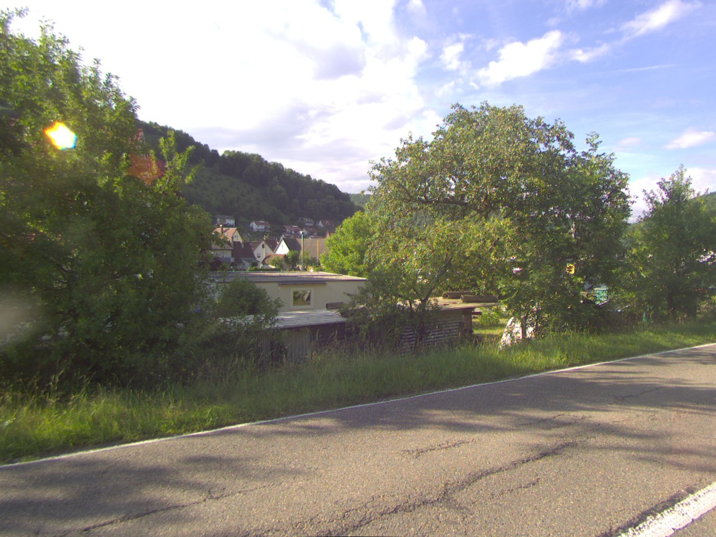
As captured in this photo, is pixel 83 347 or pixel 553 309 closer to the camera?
pixel 83 347

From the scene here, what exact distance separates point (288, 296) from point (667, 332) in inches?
514

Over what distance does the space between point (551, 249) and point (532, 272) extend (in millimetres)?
758

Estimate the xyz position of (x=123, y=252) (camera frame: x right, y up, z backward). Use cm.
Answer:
(-313, 20, -585)

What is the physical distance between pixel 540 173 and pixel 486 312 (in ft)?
36.5

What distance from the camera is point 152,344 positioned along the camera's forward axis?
19.5 ft

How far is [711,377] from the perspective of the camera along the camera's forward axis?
644 cm

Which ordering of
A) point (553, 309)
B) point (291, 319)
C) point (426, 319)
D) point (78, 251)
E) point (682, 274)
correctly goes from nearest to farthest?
point (78, 251) → point (291, 319) → point (426, 319) → point (553, 309) → point (682, 274)

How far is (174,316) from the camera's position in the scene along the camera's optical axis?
6564 millimetres

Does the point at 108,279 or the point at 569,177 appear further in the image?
the point at 569,177

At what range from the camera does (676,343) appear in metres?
9.60

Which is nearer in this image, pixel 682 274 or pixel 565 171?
pixel 565 171

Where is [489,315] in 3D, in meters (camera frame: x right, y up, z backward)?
(6.62, -2.28, -22.18)

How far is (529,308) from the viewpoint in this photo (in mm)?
13465

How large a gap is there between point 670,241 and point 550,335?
8870 millimetres

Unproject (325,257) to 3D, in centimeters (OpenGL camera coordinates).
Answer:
(-325, 107, -4344)

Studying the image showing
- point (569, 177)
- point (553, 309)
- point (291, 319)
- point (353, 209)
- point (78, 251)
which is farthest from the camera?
point (353, 209)

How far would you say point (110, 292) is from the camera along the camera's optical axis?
6281 millimetres

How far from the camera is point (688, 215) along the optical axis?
15.5m

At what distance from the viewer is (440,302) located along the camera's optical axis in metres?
10.8

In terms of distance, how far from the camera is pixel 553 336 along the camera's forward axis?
395 inches

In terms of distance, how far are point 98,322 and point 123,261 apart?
131 cm

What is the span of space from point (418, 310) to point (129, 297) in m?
6.06
